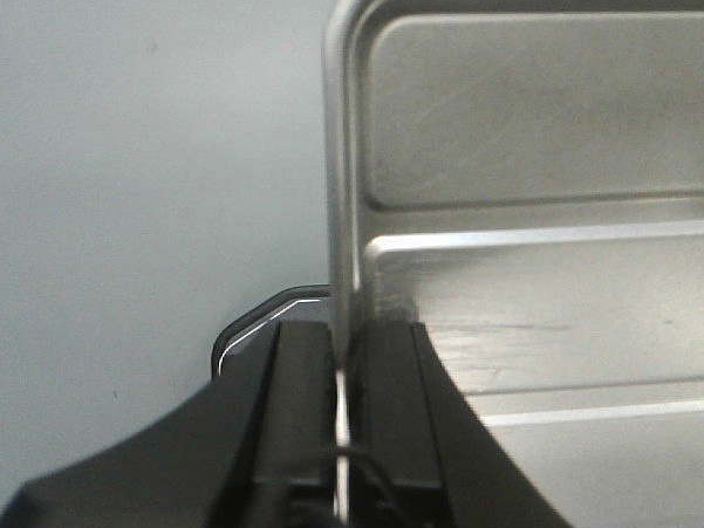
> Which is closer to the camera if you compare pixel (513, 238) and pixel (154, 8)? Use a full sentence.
In the depth comparison of pixel (513, 238) and pixel (154, 8), the closer one is pixel (513, 238).
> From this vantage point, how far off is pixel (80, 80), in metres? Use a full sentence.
Pixel (80, 80) has a depth from the camera of 0.912 m.
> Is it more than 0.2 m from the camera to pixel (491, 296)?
No
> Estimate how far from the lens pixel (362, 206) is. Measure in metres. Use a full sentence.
In this image, the depth of pixel (362, 206) is roughly 0.128 m.
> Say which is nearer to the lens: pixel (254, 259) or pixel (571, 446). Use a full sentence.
Looking at pixel (254, 259) and pixel (571, 446), the camera sits closer to pixel (571, 446).
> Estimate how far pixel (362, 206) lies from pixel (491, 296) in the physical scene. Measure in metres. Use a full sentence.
In the real scene, pixel (491, 296) and pixel (362, 206) are separated by 0.037 m, point to point.
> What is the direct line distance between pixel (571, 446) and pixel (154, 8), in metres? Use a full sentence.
Between pixel (571, 446) and pixel (154, 8), the distance is 0.950 m.
